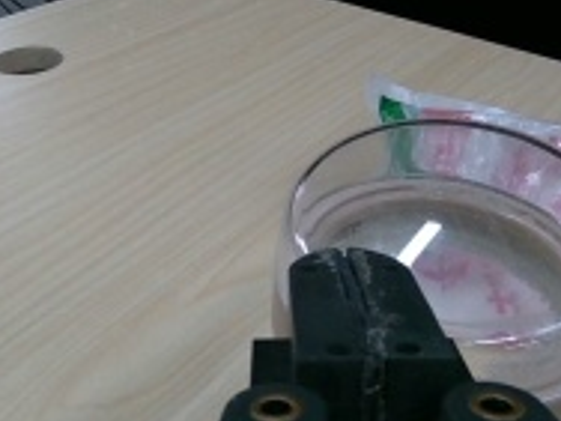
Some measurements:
Operator: I'd like the distance from the camera to the surface at (96, 252).
a: 29.7 centimeters b: 16.9 centimeters
Robot: a: 29.7 centimeters
Operator: Please give distance of the surface at (225, 264) from the surface at (410, 67).
a: 12.2 centimeters b: 25.7 centimeters
Robot: b: 25.7 centimeters
Operator: How far is the surface at (371, 228) from where the picture was taken?
a: 35.4 centimeters b: 16.5 centimeters
Robot: b: 16.5 centimeters
Operator: how far past the surface at (541, 162) is the surface at (287, 100), depth-wise
a: 38.0 centimeters b: 18.5 centimeters c: 26.5 centimeters
Robot: c: 26.5 centimeters
Operator: How long would a straight line from the surface at (96, 252) to the surface at (371, 228) be?
a: 17.0 centimeters b: 11.7 centimeters
Robot: a: 17.0 centimeters
